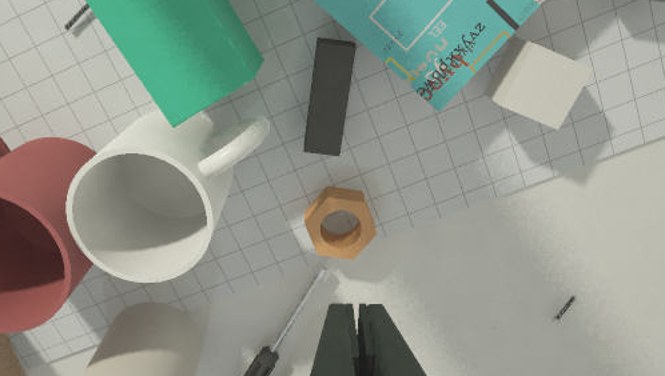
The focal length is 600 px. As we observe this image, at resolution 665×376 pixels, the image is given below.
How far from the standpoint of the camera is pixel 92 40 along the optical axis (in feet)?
1.11

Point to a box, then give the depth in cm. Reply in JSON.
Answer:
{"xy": [163, 10], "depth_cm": 27.2}

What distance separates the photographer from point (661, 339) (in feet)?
1.38

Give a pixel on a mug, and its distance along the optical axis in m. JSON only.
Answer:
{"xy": [152, 198], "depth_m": 0.367}

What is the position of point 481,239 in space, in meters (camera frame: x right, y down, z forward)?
(0.095, 0.033, 0.390)

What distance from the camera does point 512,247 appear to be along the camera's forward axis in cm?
39.3

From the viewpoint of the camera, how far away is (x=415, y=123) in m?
0.36

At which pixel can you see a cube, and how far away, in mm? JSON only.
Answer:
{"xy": [537, 82], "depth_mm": 319}

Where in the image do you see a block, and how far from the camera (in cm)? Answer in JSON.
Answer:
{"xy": [329, 96], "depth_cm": 33.4}

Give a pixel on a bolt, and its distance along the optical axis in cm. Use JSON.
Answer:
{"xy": [76, 16], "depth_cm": 32.8}

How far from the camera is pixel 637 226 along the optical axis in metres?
0.39

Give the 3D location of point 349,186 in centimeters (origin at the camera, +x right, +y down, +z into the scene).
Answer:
(1.0, -0.1, 37.2)

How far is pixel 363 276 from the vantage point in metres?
0.40

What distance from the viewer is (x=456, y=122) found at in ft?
1.18

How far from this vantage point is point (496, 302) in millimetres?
406

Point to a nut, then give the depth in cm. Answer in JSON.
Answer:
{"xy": [342, 240], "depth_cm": 37.4}
